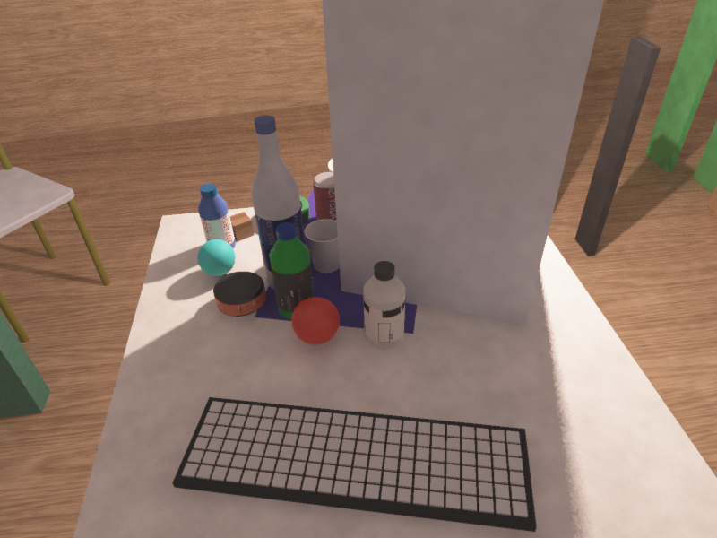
> Measure the straight-line distance from the can @ (x=239, y=293) to the block @ (x=241, y=226). Report lengths in inches. Round it. Digits only.
8
> Measure the straight-line distance from the bottle @ (x=290, y=270) to pixel (x=310, y=338). Report lengths in inches. Round it. Digits only.
4
> Measure the straight-line distance from pixel (x=317, y=302) to pixel (x=570, y=388). Report lengths in inches. Round it. Digits only.
15
